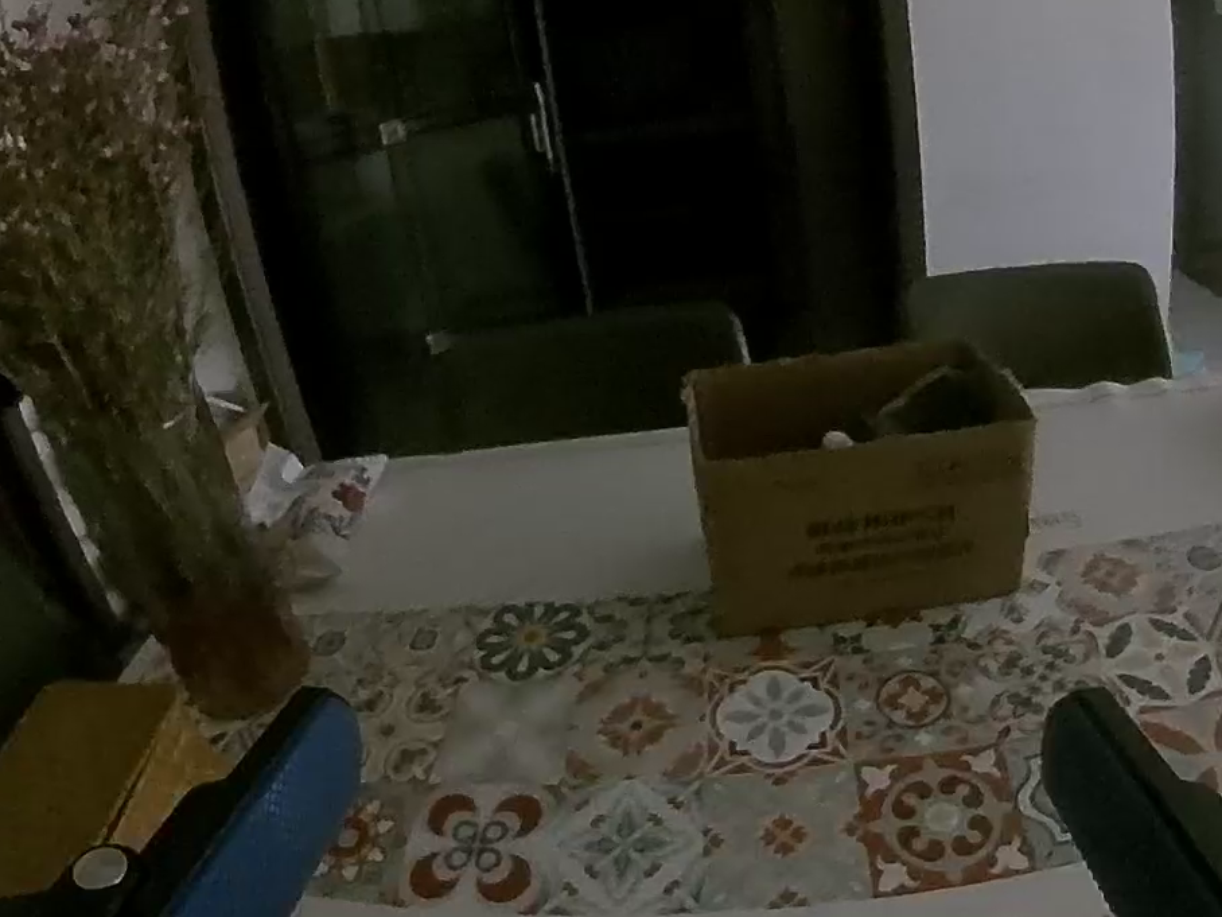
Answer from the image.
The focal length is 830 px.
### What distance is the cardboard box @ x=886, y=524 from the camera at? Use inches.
About 22.1 inches.

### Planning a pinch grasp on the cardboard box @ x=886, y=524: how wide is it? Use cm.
About 23.1 centimeters.

